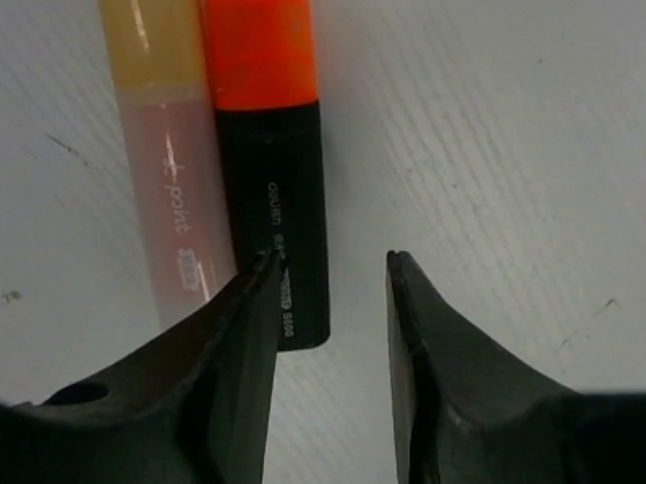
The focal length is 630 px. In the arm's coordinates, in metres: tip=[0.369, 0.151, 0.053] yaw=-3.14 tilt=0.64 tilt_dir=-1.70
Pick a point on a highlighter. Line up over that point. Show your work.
Highlighter: pixel (258, 20)
Where the gripper would land: (335, 217)
Offset right in the picture ≈ -0.020 m
Offset up in the picture ≈ 0.057 m
Picture right, in the arm's axes = (cos(yaw), sin(yaw)) = (cos(-3.14), sin(-3.14)) = (-1.000, -0.002)
Picture up, in the arm's axes = (-sin(yaw), cos(yaw)) = (0.002, -1.000)
Move = offset right * picture right + offset up * picture up = -0.020 * (-1.000, -0.002) + 0.057 * (0.002, -1.000) = (0.020, -0.057) m
New position = tip + move = (0.369, 0.151) + (0.020, -0.057) = (0.389, 0.094) m
Distance to move = sqrt(0.020^2 + (-0.057)^2) = 0.060 m
Lined up before the move (within 0.02 m)? 0.060 >= 0.02, so no
